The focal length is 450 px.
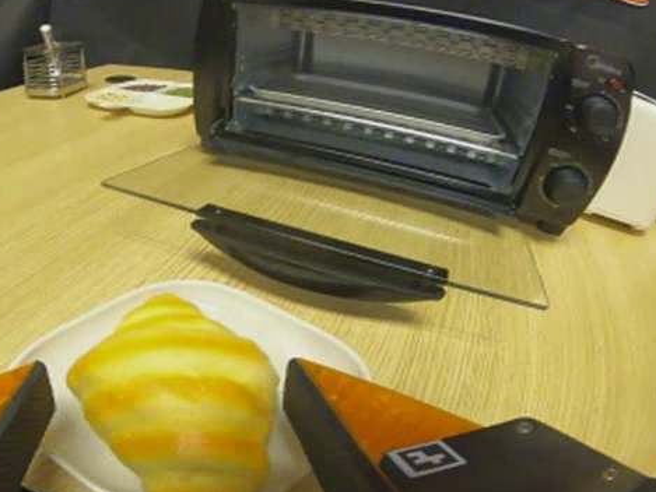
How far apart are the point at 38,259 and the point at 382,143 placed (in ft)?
1.030

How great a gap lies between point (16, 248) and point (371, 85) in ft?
1.497

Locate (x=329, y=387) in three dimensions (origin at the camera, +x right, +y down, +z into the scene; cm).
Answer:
(0.3, 5.1, 13.6)

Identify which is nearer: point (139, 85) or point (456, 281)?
point (456, 281)

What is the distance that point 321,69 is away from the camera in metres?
0.572

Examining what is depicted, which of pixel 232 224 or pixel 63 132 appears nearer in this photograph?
pixel 232 224

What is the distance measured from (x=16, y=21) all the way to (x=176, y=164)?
959 mm

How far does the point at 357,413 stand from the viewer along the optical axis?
11.9 cm

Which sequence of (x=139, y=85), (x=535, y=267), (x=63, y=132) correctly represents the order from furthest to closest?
(x=139, y=85) > (x=63, y=132) > (x=535, y=267)

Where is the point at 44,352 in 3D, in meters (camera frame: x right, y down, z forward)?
(-0.131, 0.064, 0.180)

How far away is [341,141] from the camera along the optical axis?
415 millimetres

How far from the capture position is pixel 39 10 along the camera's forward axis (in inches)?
34.84

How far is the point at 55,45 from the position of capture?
0.593m

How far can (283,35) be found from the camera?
490 mm

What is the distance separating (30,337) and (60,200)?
18.4 cm

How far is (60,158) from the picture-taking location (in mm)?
413

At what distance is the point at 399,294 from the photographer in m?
0.243

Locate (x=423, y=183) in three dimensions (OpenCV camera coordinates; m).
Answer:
(0.087, -0.060, 0.392)

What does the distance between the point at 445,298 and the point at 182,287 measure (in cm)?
17.4

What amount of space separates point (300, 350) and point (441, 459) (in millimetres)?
159

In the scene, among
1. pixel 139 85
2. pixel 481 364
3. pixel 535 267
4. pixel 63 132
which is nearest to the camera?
pixel 481 364

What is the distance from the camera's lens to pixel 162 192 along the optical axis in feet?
1.216

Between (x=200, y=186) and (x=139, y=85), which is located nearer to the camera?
(x=200, y=186)
